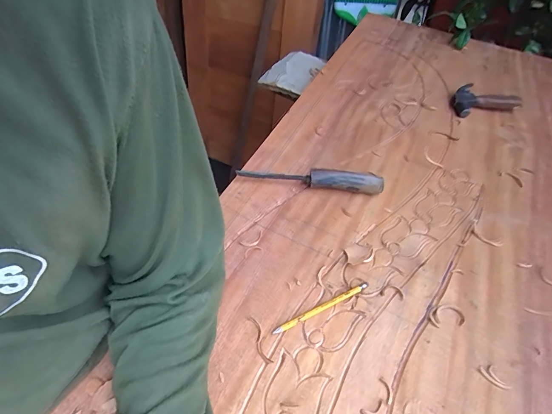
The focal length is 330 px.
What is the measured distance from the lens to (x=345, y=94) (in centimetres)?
74.3

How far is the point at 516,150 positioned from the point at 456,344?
0.441 m

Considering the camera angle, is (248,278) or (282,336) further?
(248,278)

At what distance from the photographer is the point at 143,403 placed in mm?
276

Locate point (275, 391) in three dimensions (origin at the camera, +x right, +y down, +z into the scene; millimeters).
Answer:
(0, 207, 368)

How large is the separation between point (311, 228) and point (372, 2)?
1303 mm

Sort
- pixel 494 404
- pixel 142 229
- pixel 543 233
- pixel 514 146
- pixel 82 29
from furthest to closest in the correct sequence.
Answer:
pixel 514 146 → pixel 543 233 → pixel 494 404 → pixel 142 229 → pixel 82 29

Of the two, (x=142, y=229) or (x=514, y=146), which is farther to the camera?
(x=514, y=146)

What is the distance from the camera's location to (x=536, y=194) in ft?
1.913

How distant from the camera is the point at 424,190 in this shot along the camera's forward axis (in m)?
0.574

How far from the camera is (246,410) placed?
35.4 centimetres

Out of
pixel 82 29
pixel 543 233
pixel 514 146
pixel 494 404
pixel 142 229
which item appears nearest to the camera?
pixel 82 29

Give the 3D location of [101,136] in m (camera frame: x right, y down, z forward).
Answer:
(-0.101, -0.041, 0.189)

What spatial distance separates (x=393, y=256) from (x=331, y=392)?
0.212 meters

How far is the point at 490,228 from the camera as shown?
0.530 m

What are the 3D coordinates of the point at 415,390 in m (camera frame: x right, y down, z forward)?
(0.160, 0.212, 0.376)

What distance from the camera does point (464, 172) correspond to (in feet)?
2.013

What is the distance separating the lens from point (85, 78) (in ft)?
0.563

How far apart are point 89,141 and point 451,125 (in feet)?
2.328

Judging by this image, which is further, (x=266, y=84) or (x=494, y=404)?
(x=266, y=84)

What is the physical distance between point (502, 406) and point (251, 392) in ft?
0.935

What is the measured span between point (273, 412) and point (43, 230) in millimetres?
296

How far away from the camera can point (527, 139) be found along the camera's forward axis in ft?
2.202
